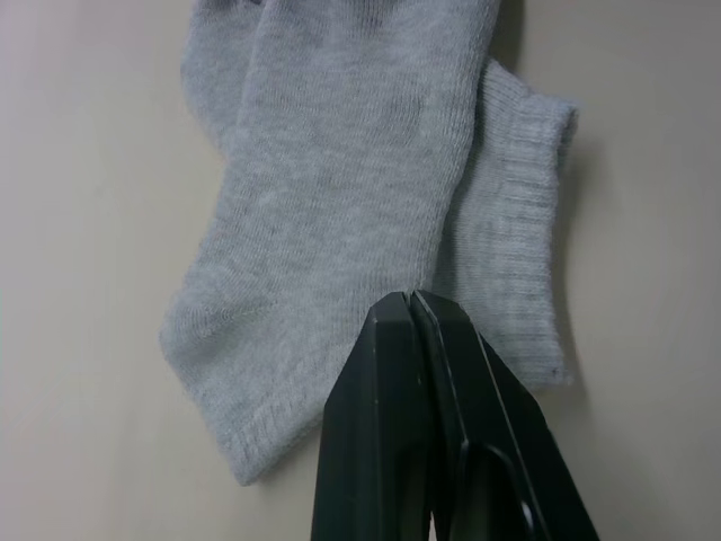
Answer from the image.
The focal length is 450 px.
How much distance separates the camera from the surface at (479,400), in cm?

6.1 cm

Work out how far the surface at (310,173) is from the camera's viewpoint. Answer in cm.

12.8 cm

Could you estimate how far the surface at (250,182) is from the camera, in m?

0.134 m

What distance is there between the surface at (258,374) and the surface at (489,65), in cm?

10.0 cm

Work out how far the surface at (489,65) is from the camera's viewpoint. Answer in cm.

11.2 cm

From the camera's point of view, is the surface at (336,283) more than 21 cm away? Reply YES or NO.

NO

